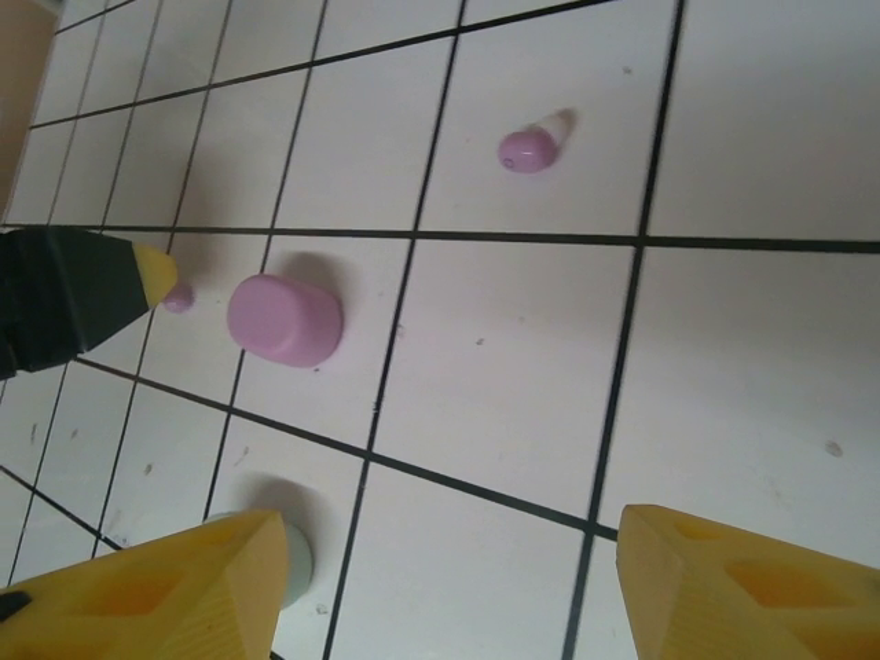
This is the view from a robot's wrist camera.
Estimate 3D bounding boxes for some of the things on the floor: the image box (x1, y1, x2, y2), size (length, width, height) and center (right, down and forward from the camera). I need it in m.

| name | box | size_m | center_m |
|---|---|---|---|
| pink plastic cup | [227, 275, 342, 367] | [0.047, 0.037, 0.030] | [-0.072, -0.004, 0.257] |

